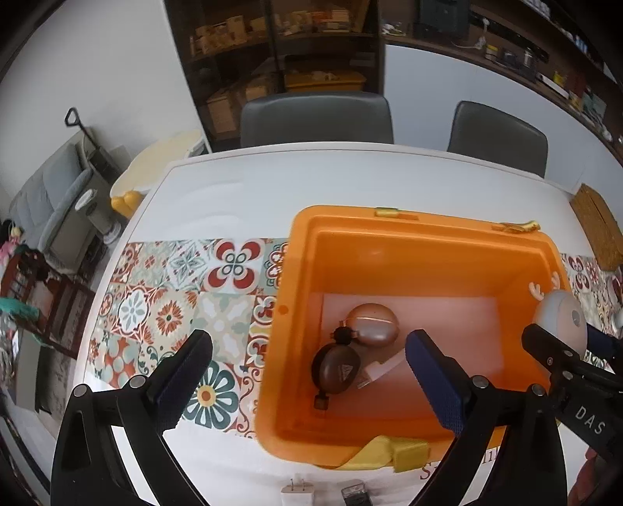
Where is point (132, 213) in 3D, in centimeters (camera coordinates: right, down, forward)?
(-97.8, -28.3, 104.5)

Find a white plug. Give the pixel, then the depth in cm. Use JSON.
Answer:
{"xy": [380, 370], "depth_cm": 20.3}

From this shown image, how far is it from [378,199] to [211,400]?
41.3 centimetres

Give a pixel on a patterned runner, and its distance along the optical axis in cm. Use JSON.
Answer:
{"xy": [175, 311], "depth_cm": 32.2}

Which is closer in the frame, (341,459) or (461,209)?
(341,459)

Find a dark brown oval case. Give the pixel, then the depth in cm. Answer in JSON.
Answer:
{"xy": [337, 370], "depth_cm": 21.5}

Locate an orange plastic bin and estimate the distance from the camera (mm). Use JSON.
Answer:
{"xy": [300, 273], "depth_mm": 174}

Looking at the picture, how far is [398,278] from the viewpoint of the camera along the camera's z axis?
0.254 metres

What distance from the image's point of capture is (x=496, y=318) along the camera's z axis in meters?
0.253

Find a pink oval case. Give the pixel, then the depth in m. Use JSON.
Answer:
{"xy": [374, 325], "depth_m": 0.251}

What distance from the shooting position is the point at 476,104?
16.08 inches

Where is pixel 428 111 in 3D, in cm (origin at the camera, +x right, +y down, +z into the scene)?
(49.6, -63.2, 74.9)

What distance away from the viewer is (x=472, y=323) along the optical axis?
25.9 cm

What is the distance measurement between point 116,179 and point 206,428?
1.959 m

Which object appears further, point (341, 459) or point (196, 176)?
point (196, 176)

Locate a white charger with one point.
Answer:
(298, 496)

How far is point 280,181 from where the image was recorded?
45.5cm

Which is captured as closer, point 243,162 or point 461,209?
point 461,209

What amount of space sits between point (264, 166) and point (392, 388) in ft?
1.585

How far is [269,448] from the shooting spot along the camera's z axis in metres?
0.109

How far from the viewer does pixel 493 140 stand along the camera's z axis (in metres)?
0.443

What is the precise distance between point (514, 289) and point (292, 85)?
106.4 cm

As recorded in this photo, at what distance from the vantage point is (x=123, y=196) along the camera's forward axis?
0.962 m
